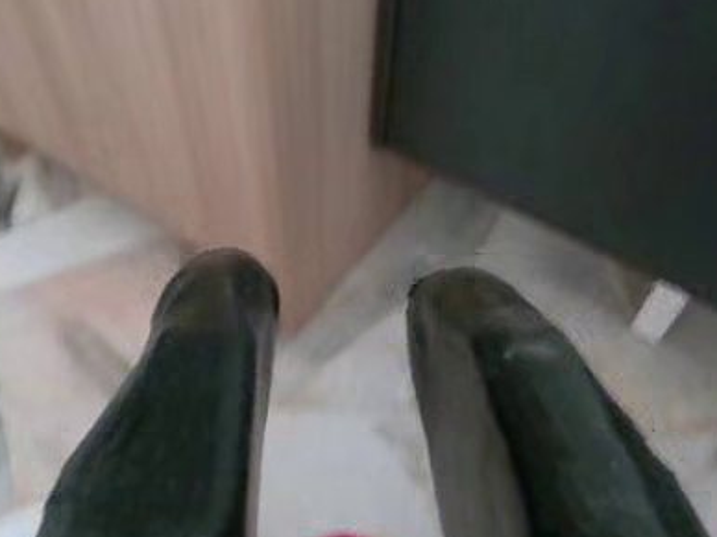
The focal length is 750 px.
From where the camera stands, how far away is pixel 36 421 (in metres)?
0.877

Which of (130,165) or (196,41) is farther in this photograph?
(130,165)

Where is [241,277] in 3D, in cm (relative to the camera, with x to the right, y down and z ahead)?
(-1.4, 0.1, 8.7)

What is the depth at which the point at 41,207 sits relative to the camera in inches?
42.09

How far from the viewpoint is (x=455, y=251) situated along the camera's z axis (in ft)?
3.425

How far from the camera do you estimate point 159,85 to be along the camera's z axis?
71.5 centimetres

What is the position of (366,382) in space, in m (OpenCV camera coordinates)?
(0.007, 0.142, 0.920)

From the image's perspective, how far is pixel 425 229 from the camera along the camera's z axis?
106.6cm

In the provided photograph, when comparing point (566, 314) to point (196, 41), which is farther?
point (566, 314)

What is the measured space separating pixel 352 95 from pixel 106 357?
464mm

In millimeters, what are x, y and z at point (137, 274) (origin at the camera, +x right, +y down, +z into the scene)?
(-309, 8, 1004)

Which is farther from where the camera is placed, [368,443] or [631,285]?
[631,285]

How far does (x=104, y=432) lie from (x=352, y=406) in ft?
2.797

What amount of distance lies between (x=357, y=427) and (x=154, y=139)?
40.9cm

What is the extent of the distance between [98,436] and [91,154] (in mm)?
933

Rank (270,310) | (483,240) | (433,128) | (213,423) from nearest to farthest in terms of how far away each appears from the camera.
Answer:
(213,423) < (270,310) < (433,128) < (483,240)

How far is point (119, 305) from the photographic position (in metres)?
0.976

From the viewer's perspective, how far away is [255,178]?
28.87 inches

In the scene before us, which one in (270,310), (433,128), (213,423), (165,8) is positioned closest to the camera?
(213,423)

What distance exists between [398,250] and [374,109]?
0.274 metres

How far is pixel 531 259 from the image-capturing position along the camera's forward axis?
104.1 cm

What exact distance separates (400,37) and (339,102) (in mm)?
85

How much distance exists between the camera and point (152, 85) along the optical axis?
724mm
